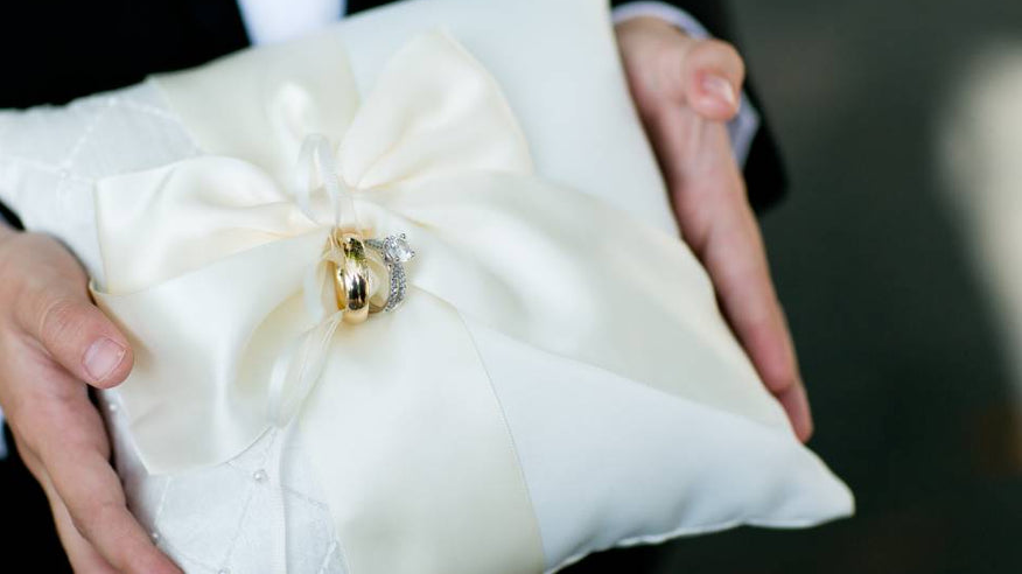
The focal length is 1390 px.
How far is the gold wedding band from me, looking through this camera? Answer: About 32.3cm.
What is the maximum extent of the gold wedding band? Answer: About 2.1cm.
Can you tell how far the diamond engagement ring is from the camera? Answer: About 33.2cm.
